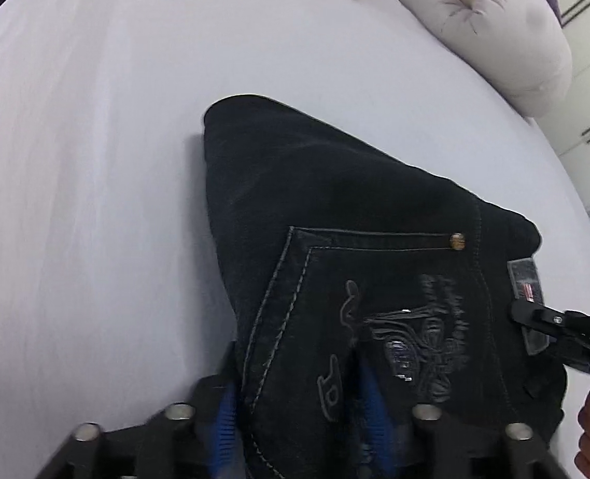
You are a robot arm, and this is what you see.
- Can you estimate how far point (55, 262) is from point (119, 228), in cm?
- 3.9 centimeters
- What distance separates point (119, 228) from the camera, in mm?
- 147 millimeters
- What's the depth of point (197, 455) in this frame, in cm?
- 6.4 centimeters
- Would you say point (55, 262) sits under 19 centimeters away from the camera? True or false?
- True
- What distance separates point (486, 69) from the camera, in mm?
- 686 millimeters
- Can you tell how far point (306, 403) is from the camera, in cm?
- 10.3 centimeters
